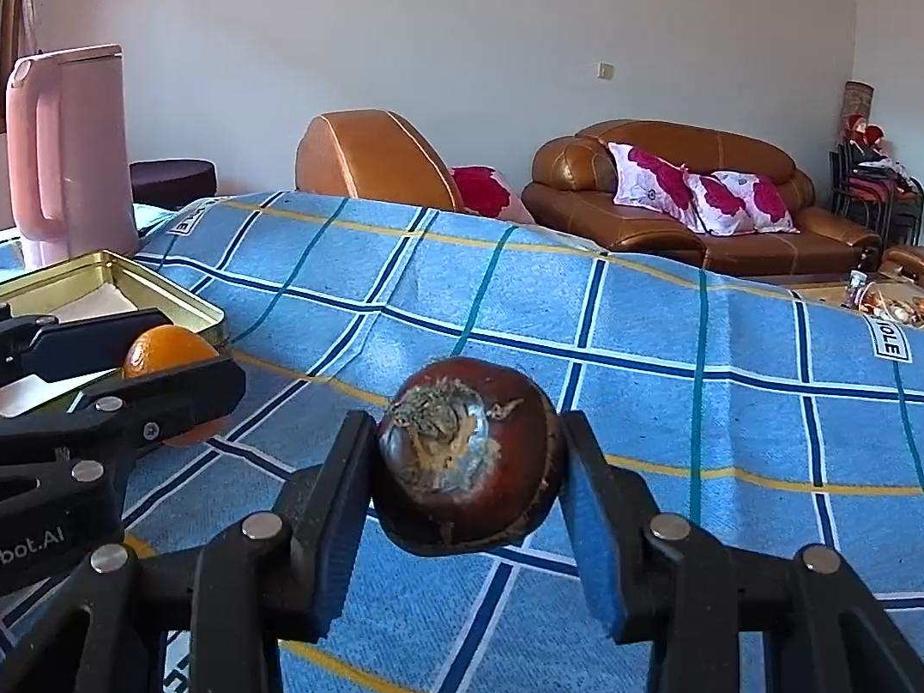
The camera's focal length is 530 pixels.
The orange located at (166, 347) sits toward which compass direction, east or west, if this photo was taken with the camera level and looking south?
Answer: East
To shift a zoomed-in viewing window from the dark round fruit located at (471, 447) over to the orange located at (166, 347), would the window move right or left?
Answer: Left
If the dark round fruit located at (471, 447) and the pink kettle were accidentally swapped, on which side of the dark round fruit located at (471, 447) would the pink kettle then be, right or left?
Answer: Right
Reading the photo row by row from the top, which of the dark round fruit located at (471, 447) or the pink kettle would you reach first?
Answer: The pink kettle
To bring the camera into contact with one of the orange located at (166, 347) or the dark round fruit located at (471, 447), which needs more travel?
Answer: The orange
